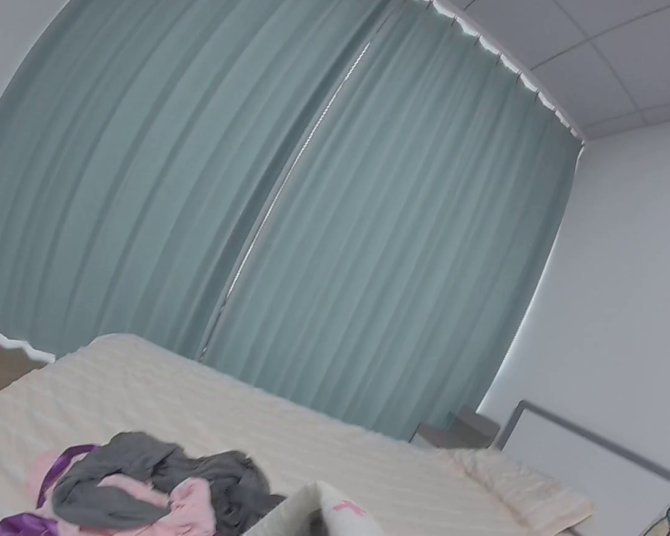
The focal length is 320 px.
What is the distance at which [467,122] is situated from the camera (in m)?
1.83

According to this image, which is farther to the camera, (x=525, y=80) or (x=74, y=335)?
(x=525, y=80)

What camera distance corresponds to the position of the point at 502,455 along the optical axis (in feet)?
4.52

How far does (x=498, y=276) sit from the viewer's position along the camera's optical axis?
6.165 feet

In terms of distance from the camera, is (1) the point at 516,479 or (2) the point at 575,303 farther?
(2) the point at 575,303

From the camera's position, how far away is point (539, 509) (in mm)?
846

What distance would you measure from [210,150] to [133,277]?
2.255ft

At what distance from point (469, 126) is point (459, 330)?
123.0 centimetres

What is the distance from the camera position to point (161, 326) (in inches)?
53.72

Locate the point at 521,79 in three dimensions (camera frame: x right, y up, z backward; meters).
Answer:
(1.286, 1.403, -1.990)

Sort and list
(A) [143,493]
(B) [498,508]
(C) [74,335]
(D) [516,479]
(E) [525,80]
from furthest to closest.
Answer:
(E) [525,80], (C) [74,335], (D) [516,479], (B) [498,508], (A) [143,493]

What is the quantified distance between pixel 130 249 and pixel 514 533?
1.95m

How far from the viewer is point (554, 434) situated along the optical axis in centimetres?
126.1

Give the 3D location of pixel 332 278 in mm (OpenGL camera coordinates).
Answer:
(-14, -49, -1589)

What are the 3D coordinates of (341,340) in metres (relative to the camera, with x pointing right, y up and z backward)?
(0.033, -0.364, -1.596)

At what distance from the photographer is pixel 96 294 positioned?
130.7 centimetres

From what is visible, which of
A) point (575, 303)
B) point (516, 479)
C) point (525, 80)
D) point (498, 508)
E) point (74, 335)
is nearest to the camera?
point (498, 508)

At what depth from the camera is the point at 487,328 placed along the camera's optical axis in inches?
73.26

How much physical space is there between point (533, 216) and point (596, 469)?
1.58m

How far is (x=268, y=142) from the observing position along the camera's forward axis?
1.52 m

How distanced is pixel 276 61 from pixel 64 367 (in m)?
1.61

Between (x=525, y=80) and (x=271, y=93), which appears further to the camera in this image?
(x=525, y=80)

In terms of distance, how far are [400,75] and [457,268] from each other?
1145 millimetres
